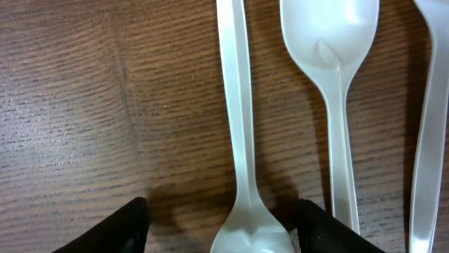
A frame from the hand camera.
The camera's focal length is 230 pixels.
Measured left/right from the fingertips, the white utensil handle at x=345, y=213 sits 54 mm right.
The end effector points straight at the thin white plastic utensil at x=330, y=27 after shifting 41 mm right and 70 mm up.
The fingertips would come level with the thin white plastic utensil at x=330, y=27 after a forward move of 21 mm.
